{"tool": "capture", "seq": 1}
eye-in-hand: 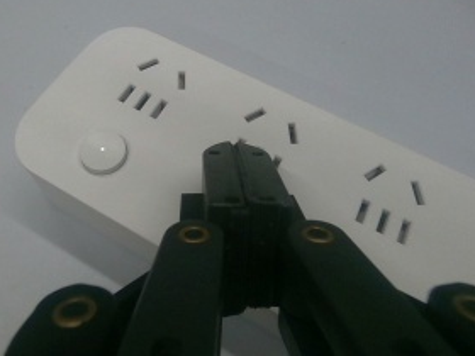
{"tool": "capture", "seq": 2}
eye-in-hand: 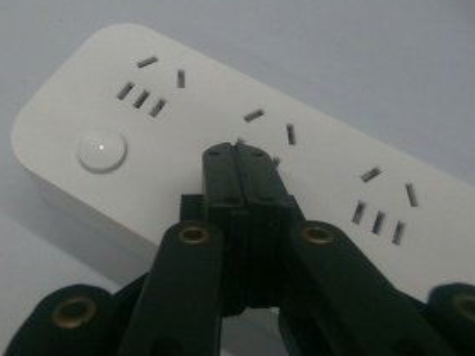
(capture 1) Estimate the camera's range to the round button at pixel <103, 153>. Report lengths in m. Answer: Approximately 0.114 meters.
